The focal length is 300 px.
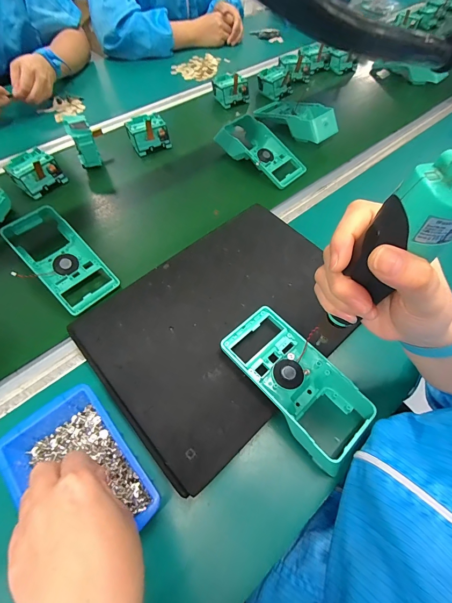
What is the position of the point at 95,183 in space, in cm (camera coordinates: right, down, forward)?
(-25.3, -22.9, 58.2)

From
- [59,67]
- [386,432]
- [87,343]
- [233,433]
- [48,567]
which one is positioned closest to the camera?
[48,567]

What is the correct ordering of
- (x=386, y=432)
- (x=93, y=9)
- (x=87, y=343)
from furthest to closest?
(x=93, y=9), (x=87, y=343), (x=386, y=432)

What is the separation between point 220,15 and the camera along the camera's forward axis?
846 mm

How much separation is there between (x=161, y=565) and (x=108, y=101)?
3.292ft

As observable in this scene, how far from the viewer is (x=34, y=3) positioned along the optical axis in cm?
70.2

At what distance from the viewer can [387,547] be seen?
0.713 ft

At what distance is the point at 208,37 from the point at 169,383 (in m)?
1.00

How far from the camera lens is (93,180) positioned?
0.58 meters

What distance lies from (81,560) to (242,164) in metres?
0.62

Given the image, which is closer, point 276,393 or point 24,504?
point 24,504

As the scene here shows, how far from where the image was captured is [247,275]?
16.85 inches

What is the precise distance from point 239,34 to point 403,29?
1.914 feet

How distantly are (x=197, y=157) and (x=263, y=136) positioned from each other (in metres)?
0.14

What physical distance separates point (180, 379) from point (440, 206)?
0.957ft

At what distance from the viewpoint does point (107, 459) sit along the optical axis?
1.041 feet

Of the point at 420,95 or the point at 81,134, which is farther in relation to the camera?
the point at 420,95

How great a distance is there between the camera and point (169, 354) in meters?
0.36

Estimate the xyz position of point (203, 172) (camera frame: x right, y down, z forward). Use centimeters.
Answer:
(-4.5, -25.9, 60.1)

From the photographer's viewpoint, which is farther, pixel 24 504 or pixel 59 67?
pixel 59 67

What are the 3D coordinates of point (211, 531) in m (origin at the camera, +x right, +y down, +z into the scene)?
(-0.017, 0.279, 0.364)

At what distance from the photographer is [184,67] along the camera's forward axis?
2.679ft

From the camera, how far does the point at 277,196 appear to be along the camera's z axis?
576 millimetres
